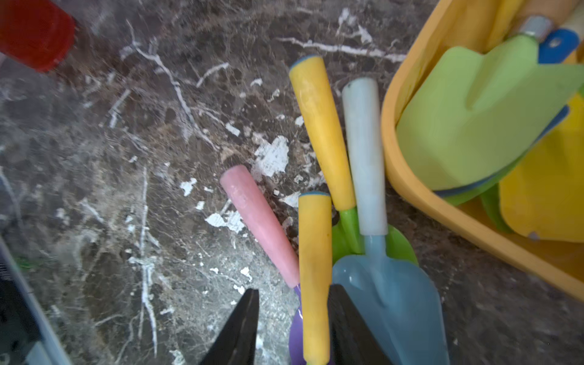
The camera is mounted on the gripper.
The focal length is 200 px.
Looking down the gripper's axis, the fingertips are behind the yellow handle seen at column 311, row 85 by 3.3 inches.
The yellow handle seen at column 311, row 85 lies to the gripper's right.
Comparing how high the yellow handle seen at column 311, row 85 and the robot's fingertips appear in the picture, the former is higher.
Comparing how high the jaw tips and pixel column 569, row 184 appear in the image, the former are lower.
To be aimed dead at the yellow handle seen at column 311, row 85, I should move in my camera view up.
